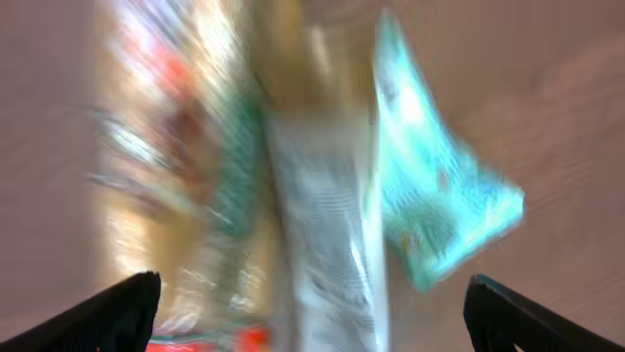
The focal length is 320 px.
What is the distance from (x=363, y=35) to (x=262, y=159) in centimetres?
9.5

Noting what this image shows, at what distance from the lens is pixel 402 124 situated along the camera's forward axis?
199mm

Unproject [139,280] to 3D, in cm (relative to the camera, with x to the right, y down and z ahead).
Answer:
(-4.7, 2.9, 8.7)

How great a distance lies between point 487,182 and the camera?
0.704ft

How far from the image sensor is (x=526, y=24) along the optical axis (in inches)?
7.76

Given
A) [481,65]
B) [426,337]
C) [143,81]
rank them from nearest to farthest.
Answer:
[143,81]
[481,65]
[426,337]

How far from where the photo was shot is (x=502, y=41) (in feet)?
0.65

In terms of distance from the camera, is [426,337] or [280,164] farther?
[426,337]

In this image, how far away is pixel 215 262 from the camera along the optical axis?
20.3cm

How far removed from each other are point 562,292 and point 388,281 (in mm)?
142

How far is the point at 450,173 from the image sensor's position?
0.21 metres

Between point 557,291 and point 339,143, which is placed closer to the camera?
point 339,143

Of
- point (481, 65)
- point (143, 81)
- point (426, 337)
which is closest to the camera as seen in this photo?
point (143, 81)

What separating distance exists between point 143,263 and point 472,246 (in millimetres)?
221

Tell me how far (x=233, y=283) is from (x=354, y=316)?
0.281 ft

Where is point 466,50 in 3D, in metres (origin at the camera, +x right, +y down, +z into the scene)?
(0.097, -0.077, 0.196)

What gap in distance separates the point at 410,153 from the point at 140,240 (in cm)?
17.8

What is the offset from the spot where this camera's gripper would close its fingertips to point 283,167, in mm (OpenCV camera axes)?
(-16, -39, 101)

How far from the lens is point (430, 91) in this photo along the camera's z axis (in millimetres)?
198

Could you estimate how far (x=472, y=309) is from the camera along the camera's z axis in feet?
0.30

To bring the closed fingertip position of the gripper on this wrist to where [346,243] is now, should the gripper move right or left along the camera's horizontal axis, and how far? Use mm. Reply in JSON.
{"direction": "right", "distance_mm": 24}

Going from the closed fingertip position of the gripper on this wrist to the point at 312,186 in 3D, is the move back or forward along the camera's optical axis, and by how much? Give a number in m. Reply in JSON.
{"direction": "forward", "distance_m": 0.104}

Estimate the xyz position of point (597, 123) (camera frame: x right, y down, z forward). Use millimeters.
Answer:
(198, -35, 216)

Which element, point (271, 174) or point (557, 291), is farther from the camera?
point (557, 291)

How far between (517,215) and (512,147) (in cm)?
5.0

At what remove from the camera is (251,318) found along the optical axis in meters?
0.21

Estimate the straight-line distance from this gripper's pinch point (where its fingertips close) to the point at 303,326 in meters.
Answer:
0.14
